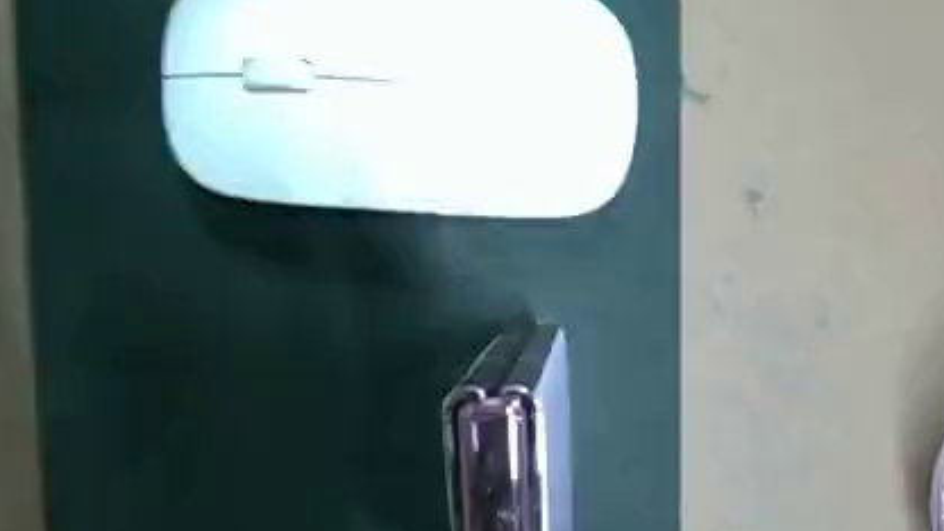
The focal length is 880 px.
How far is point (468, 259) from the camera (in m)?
0.234
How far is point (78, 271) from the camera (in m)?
0.212
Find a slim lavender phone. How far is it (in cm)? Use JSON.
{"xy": [507, 416], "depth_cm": 12.0}
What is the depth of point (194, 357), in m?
0.220
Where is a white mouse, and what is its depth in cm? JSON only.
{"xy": [330, 80], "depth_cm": 20.4}
